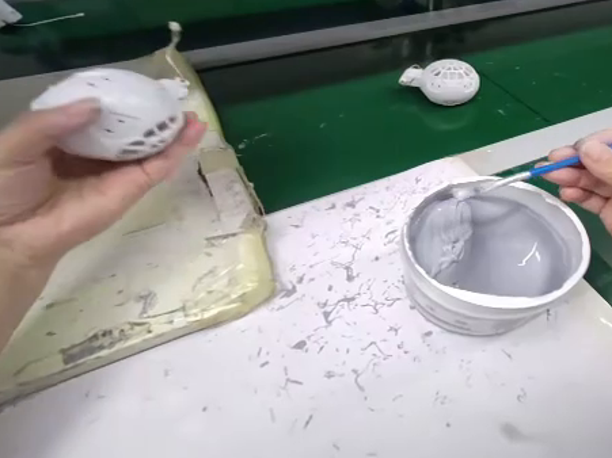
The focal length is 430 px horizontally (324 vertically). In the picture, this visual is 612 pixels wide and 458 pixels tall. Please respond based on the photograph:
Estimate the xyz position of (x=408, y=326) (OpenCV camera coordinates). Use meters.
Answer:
(0.067, 0.082, 0.293)

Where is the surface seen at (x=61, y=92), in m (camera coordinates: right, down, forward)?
(-0.115, -0.090, 0.234)

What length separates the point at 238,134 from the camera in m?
0.446

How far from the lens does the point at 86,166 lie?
27.2cm

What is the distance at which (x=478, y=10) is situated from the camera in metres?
0.501

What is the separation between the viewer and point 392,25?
1.664 ft

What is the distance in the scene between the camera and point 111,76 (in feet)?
0.779

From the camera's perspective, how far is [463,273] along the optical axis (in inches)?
9.11

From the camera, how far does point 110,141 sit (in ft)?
0.802

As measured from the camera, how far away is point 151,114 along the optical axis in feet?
0.797

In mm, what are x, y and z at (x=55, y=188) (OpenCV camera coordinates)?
(-119, -31, 257)

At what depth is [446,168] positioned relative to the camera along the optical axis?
1.159 feet
